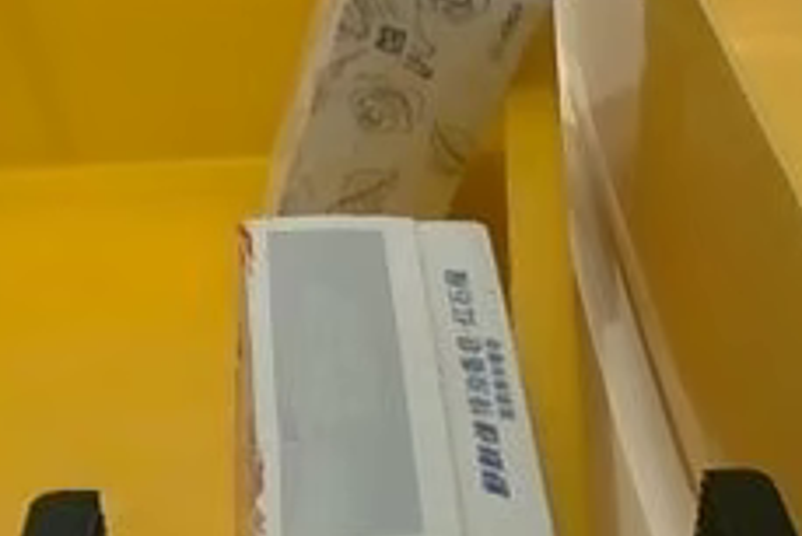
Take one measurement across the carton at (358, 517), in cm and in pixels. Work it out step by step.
Real size ≈ 3.2 cm
Edges: (252, 520), (546, 512)
Size in pixels = sqrt((546 - 252)^2 + (520 - 512)^2) = 294 px
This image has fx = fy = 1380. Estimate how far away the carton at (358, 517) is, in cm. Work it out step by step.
Depth = focal length * real size / size in pixels = 1380 * 3.2 / 294 = 15.0 cm
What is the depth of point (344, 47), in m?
0.245
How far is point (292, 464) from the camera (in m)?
0.153
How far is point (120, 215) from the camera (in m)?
0.334
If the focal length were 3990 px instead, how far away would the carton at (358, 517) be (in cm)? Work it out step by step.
Depth = focal length * real size / size in pixels = 3990 * 3.2 / 294 = 43.4 cm
